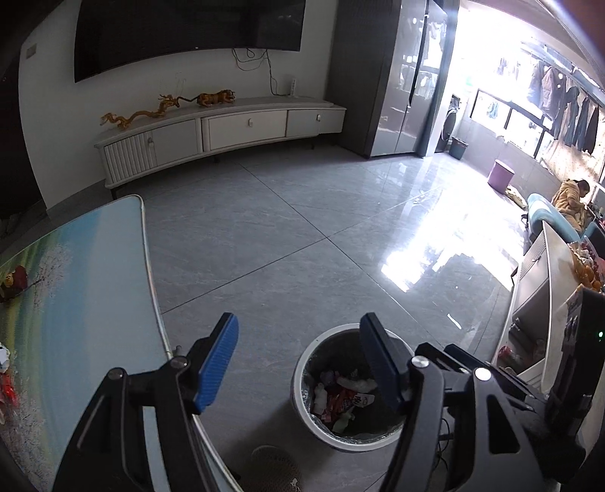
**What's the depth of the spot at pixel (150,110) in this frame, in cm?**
around 101.4 cm

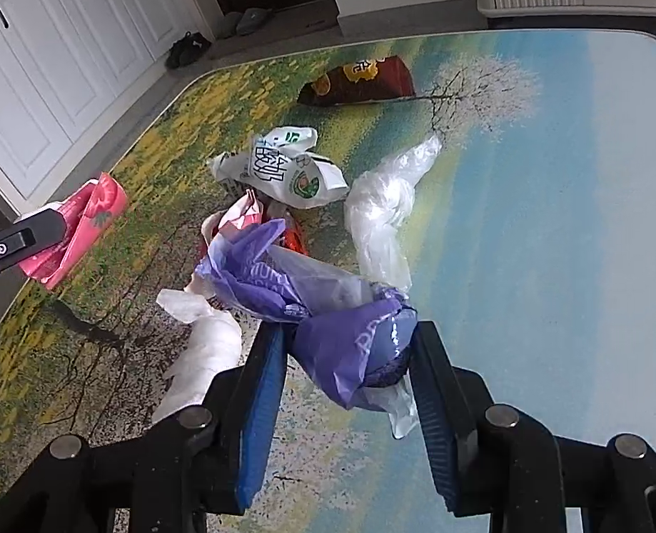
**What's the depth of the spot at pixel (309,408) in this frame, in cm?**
around 20.9 cm

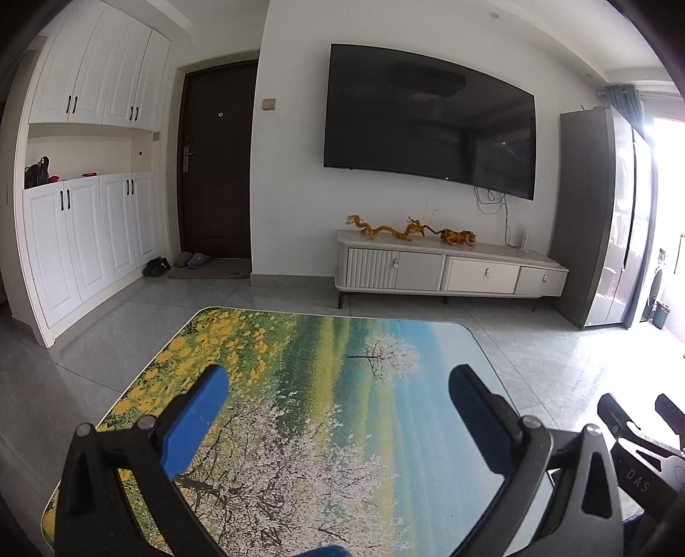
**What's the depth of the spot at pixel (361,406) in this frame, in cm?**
around 32.3 cm

